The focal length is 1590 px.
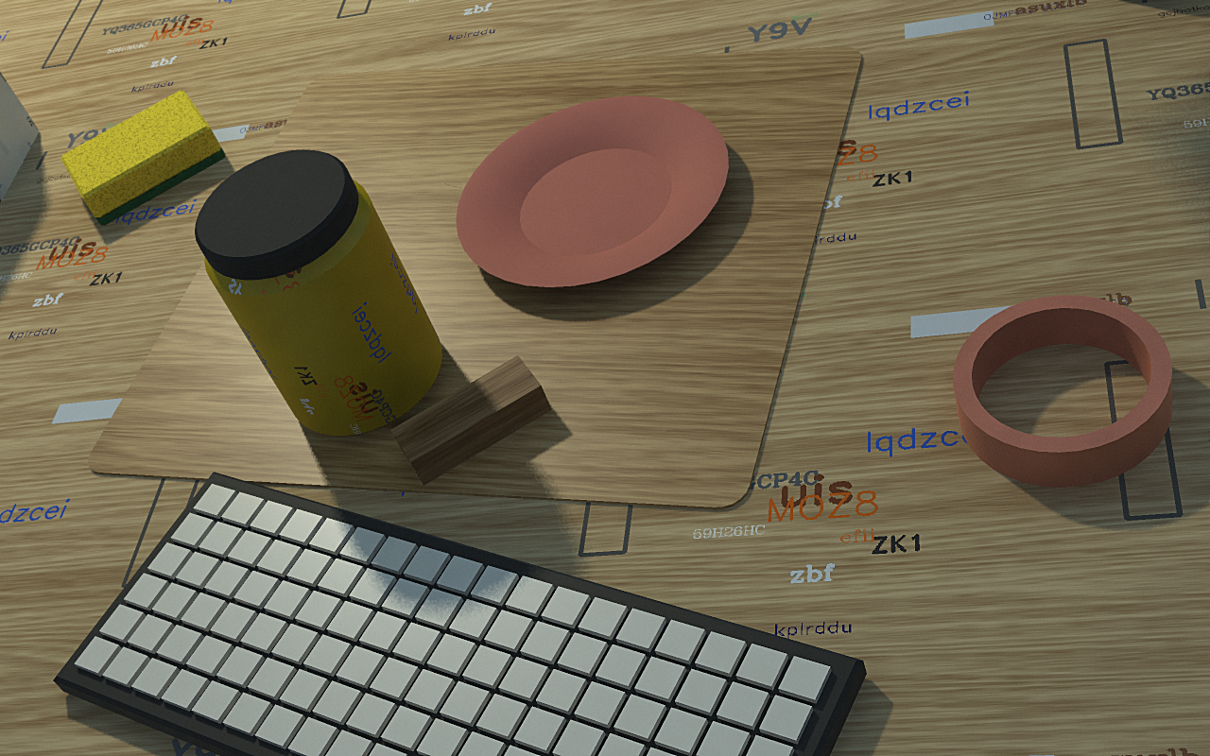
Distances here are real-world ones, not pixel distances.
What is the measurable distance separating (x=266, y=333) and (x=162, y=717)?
185 millimetres

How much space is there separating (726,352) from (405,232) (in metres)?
0.233

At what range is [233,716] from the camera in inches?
27.46

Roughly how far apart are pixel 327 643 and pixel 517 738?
11.1cm

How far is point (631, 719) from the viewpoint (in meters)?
0.642

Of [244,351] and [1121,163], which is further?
[244,351]

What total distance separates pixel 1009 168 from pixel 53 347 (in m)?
0.557

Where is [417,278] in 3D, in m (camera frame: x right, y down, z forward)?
(-0.105, -0.056, 0.891)

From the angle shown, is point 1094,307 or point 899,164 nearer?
point 1094,307

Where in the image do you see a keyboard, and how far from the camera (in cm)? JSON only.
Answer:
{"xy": [429, 649], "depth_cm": 69.4}

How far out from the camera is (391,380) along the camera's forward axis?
796 millimetres

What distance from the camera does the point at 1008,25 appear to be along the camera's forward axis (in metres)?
0.906

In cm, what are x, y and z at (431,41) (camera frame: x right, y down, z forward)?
(-11.6, -22.5, 105.7)

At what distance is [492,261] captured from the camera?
86.3 cm

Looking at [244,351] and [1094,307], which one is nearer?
[1094,307]

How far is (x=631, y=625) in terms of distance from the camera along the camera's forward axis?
0.674 meters

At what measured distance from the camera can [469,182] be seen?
2.998 ft

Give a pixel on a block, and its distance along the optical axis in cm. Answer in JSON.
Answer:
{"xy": [471, 420], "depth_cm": 77.7}

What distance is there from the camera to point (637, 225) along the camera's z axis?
0.865 metres
